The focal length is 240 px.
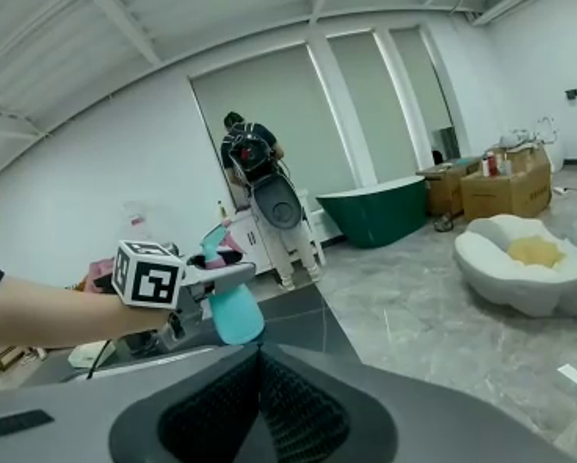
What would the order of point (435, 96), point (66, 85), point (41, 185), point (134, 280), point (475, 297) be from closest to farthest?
point (134, 280) → point (475, 297) → point (66, 85) → point (41, 185) → point (435, 96)

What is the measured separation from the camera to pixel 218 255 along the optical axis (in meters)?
0.368

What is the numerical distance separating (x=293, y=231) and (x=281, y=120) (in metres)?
1.523

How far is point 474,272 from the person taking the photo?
1.108 m

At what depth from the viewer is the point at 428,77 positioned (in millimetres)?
2925

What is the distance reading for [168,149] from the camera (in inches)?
97.89

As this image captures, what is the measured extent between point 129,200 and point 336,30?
341.8 cm

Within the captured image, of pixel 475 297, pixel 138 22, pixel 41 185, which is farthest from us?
pixel 41 185

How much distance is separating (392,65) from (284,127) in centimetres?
175.9

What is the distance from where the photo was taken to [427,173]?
8.248ft

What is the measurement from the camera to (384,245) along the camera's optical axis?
98.03 inches

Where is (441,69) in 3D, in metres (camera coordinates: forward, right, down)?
(2.828, 2.317, -2.342)

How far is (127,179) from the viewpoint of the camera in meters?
2.454

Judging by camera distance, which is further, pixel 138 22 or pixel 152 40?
pixel 152 40

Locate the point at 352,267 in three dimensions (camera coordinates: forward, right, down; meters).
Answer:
(2.270, 0.616, 0.348)

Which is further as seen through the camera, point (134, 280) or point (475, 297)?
point (475, 297)

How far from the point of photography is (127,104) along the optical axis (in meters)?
2.287

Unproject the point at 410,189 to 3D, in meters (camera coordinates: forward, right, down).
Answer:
(2.388, 1.291, -0.440)

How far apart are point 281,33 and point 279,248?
8.618 ft

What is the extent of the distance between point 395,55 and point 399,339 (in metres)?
3.399

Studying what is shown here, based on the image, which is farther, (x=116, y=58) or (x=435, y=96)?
(x=435, y=96)

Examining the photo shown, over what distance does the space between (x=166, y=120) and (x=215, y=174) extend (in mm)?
904

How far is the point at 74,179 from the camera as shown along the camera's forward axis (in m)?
2.311
